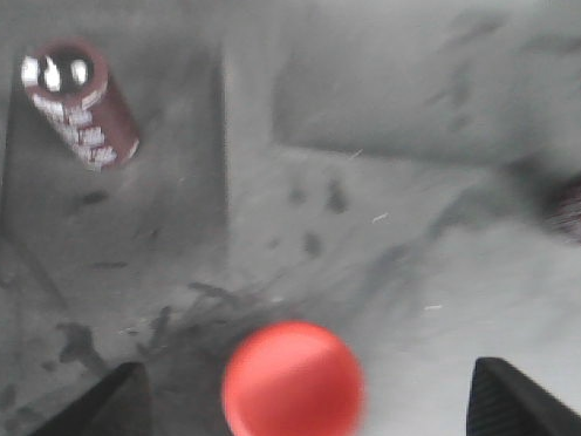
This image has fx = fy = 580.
How far is the red button at <294, 379> from where the fingertips are (meters)?

0.040 m

